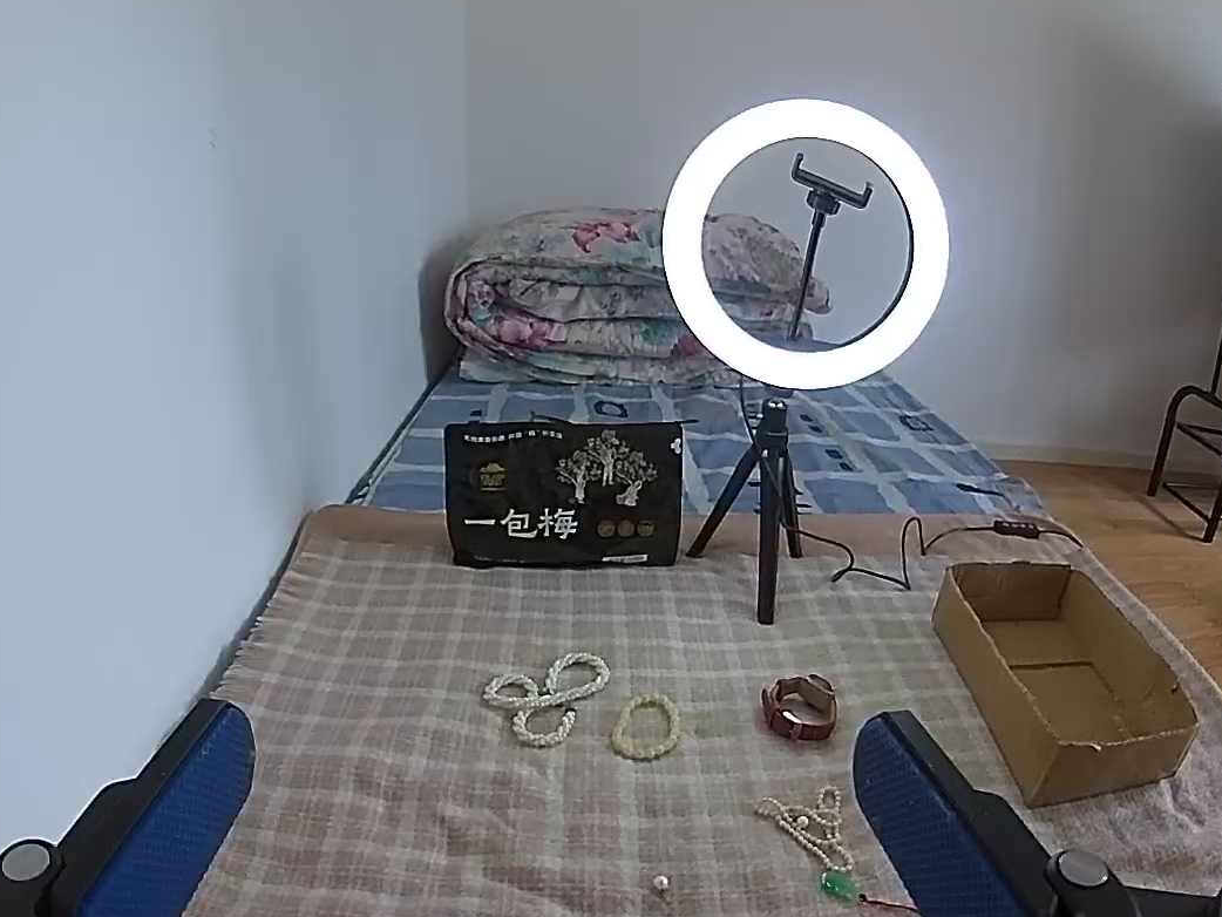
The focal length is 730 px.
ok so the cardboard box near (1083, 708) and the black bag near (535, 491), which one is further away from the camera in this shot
black bag

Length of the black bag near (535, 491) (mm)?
235

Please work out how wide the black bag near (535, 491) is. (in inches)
5.6

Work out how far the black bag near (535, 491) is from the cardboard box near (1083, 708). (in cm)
56.4

